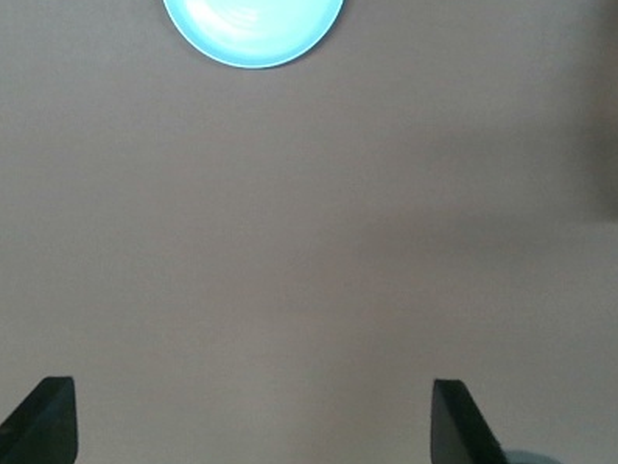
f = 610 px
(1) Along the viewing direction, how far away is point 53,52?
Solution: 60.5 centimetres
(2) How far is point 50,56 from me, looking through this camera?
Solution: 60.6 centimetres
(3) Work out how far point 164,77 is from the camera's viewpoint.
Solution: 61.0 centimetres
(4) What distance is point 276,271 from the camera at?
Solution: 66.6 centimetres
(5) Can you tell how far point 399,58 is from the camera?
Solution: 60.1 centimetres
